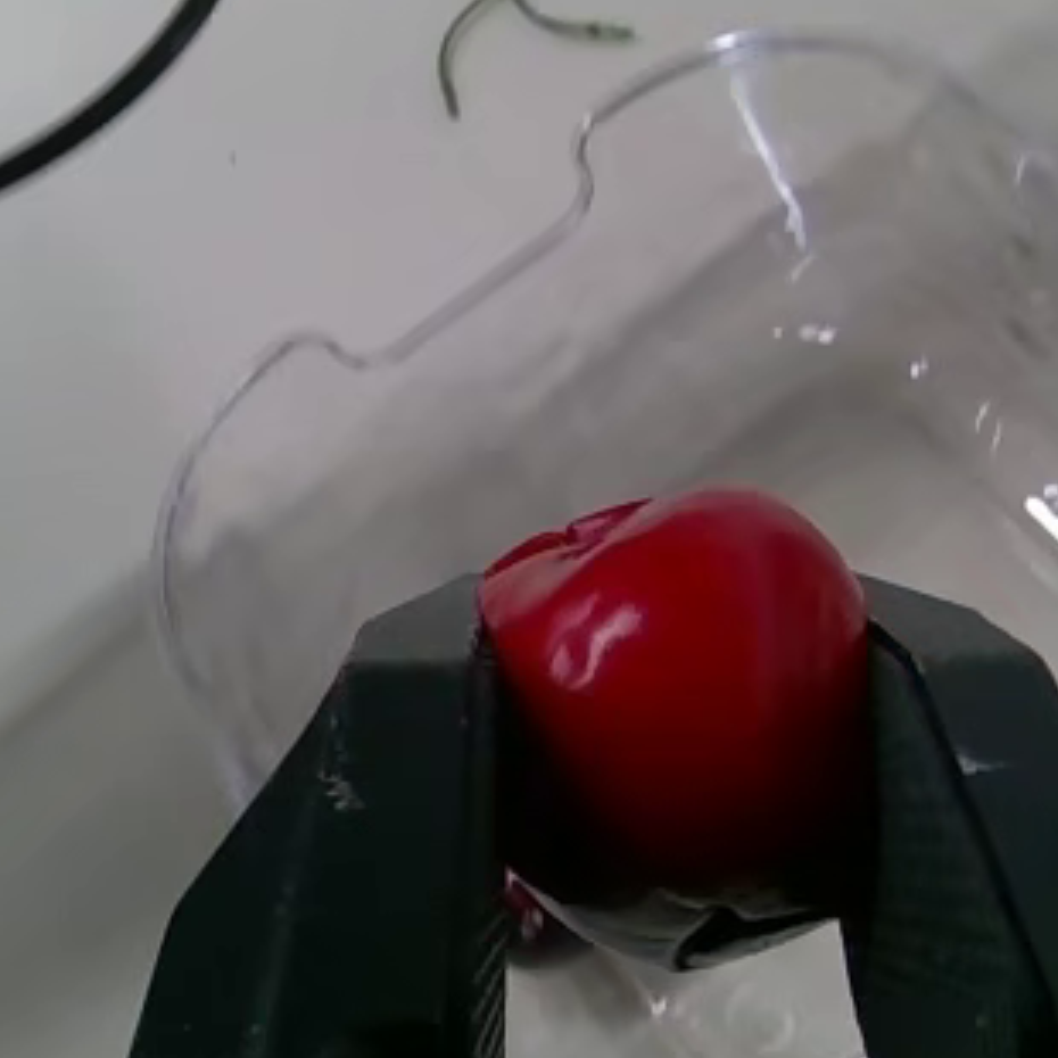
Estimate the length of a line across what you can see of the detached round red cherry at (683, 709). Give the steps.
True size ~ 2.9 cm
Edges: (660, 498), (711, 956)
Apparent size = sqrt((711 - 660)**2 + (956 - 498)**2) = 461 px
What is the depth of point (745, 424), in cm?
27.0
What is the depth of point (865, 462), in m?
0.258
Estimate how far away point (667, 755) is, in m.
0.076
